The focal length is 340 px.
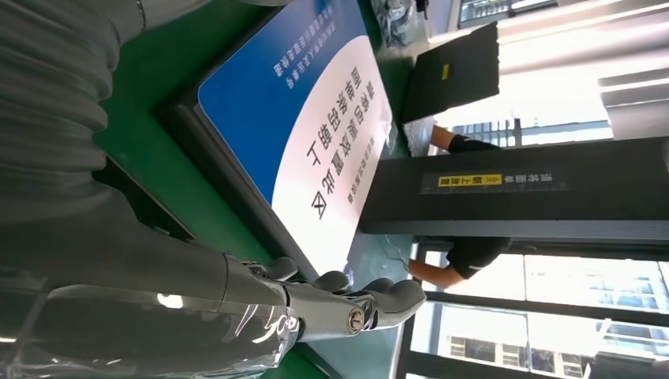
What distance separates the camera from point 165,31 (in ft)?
0.97
